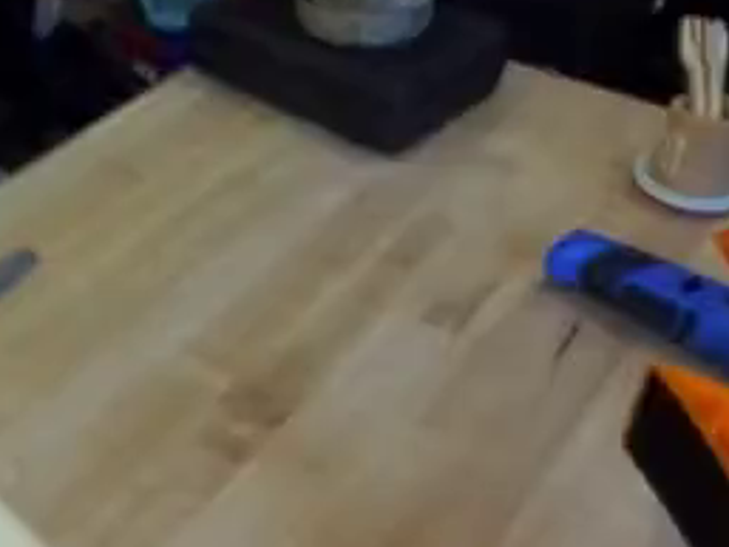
Operator: Distance of pixel (7, 196) relative to pixel (9, 213)?
A: 0.3 cm B: 2.2 cm C: 1.1 cm D: 0.6 cm
Robot: B
Operator: Is pixel (350, 134) more distant from the camera than 40 cm?
A: No B: Yes
Robot: B
Operator: Between pixel (378, 454) and pixel (407, 264), what's closest to the camera?
A: pixel (378, 454) B: pixel (407, 264)
Robot: A
Operator: From pixel (455, 247), how far is pixel (407, 264)?
A: 4.2 cm B: 18.9 cm C: 8.9 cm
Robot: A
